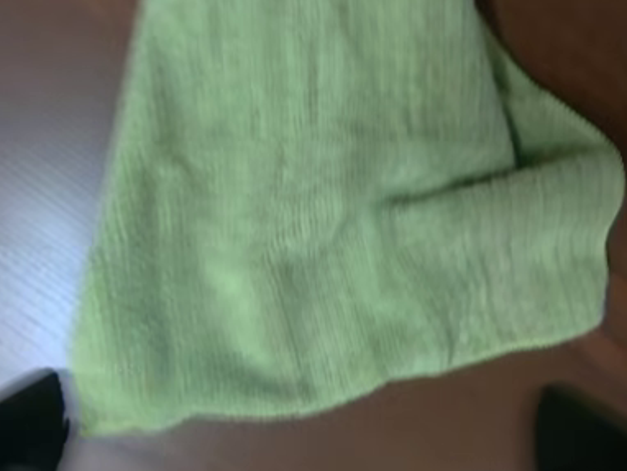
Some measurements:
the cloth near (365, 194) horizontal side vs hand:
Right
remaining TCP advance to the cloth:
177 mm
